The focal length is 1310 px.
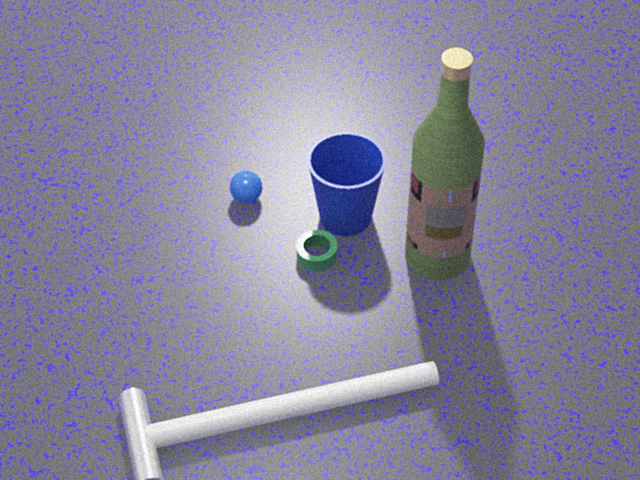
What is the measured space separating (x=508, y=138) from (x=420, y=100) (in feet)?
0.42

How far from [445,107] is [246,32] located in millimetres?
528

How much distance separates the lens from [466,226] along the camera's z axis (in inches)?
56.73

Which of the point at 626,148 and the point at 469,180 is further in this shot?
the point at 626,148

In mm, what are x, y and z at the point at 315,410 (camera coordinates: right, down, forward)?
(-5, 178, 1369)

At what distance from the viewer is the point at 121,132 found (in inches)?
65.18

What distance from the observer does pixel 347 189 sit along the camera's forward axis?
4.793 ft

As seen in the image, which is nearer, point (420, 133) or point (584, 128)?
point (420, 133)

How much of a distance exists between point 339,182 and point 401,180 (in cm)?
8.6

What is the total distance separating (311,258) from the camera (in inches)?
58.84

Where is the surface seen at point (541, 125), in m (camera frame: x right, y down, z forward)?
(0.280, -0.145, 1.661)

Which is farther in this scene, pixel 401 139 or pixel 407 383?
pixel 401 139

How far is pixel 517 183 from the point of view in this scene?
1.60m

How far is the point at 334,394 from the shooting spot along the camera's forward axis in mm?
1368

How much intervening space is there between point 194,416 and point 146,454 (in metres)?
0.07

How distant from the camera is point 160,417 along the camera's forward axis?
1378mm

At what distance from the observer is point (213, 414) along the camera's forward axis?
135.0cm

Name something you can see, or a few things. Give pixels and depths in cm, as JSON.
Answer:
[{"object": "ball", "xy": [246, 187], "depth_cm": 154.6}, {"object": "bottle", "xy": [445, 177], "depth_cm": 136.9}]
